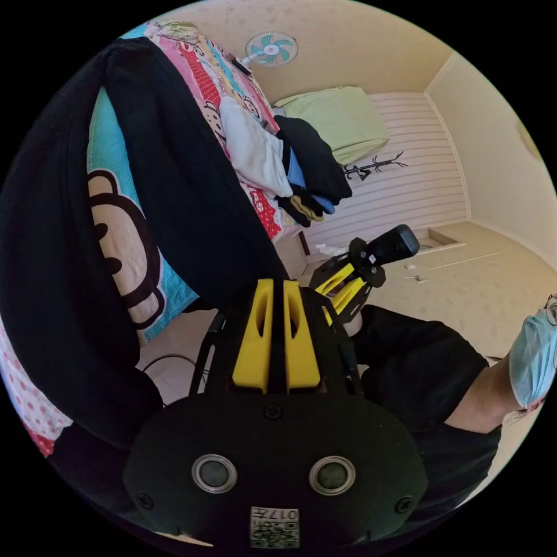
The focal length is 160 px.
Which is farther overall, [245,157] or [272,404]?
[245,157]

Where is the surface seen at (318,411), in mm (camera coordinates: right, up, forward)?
(13, -43, 45)

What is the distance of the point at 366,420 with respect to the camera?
0.040 meters

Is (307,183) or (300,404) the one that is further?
(307,183)

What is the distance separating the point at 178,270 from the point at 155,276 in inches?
1.19

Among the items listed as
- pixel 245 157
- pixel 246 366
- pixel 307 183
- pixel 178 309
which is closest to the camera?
pixel 246 366

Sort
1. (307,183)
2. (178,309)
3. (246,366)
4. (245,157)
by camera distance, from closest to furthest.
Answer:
(246,366) < (178,309) < (245,157) < (307,183)

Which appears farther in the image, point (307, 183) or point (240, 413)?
point (307, 183)

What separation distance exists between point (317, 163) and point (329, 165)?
0.167 feet

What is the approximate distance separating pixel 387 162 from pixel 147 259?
98.45 inches

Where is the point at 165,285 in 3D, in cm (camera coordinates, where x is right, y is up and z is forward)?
(-13.9, -0.1, 16.7)

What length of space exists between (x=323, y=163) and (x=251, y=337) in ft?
1.956

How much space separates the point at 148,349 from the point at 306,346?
842mm

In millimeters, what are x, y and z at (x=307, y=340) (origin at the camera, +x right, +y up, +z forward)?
(13, -27, 78)

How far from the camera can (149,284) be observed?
0.148m

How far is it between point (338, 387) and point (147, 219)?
227 millimetres

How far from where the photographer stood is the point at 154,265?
15.3 centimetres

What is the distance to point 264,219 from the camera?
0.398 m

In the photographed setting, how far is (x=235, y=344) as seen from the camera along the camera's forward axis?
74mm

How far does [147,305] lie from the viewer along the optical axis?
0.145m

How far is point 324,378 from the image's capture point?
0.200ft

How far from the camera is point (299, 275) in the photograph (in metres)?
2.137

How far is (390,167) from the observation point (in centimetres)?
152.2
